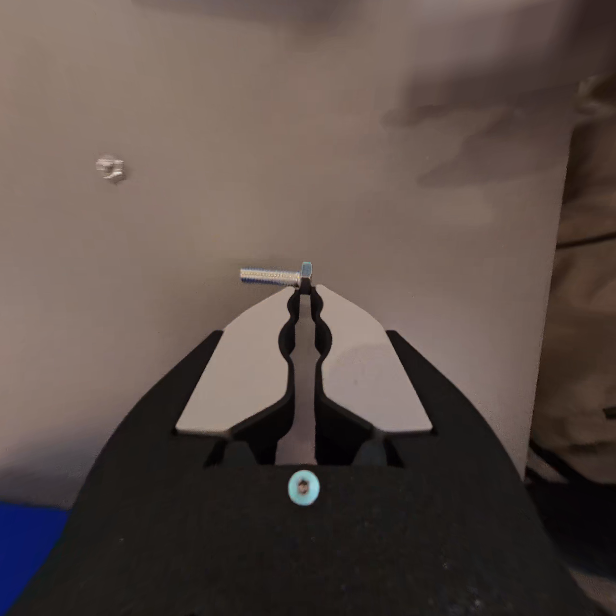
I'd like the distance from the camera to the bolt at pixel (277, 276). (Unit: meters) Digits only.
0.132
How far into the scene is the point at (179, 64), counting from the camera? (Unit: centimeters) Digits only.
20.0
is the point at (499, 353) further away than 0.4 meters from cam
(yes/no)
No.
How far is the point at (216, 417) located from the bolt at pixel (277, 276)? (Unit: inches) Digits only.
3.1
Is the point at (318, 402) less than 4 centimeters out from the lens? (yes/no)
No.
